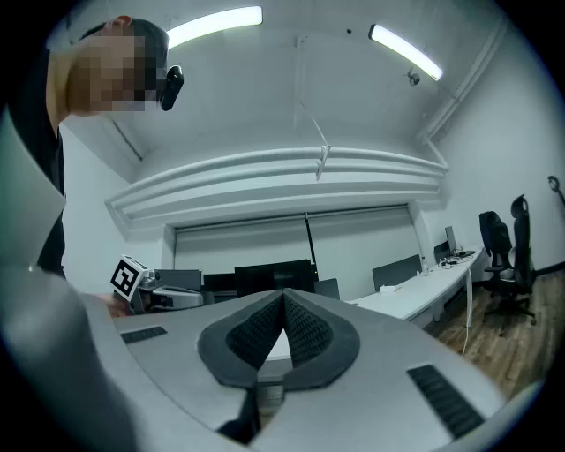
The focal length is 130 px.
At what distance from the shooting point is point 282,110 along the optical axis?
157.6cm

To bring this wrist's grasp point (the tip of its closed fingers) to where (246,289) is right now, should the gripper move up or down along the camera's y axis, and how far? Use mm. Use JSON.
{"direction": "down", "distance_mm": 461}

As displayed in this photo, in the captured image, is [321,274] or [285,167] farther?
[321,274]

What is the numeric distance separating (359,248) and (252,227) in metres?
1.356

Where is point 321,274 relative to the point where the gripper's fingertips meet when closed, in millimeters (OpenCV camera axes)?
(429, 514, 1323)

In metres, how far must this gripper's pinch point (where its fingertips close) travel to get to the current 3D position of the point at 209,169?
1.247

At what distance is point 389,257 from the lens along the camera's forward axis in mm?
1487

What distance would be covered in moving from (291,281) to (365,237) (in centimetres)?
118.0

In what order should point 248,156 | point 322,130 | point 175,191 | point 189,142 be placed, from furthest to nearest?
point 322,130 > point 189,142 > point 175,191 > point 248,156

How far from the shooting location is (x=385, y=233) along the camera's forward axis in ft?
5.234

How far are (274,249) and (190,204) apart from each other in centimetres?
117.8

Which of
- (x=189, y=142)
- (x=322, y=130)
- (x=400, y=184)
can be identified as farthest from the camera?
(x=322, y=130)

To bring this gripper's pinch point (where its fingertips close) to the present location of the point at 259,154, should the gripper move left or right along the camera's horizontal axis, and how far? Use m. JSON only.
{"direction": "left", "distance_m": 0.199}

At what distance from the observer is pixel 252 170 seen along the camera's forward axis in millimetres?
1189

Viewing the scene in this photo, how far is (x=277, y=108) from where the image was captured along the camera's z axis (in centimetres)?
153.9

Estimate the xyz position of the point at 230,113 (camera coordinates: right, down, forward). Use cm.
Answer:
(-76.7, -158.3, 150.5)

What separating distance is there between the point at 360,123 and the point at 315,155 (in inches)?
69.68

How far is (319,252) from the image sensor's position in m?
1.514

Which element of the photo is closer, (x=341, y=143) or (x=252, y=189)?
(x=252, y=189)

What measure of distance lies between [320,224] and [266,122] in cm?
167.8

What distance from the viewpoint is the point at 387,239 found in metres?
1.567

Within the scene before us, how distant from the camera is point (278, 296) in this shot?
9.8 centimetres

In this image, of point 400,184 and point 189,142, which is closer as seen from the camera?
point 400,184

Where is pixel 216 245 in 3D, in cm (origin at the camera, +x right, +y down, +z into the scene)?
(-82.8, 26.5, 151.6)

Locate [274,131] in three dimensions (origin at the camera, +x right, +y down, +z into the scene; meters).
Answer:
(-0.161, -1.433, 1.806)

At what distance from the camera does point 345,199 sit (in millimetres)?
1516

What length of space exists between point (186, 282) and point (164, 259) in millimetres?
635
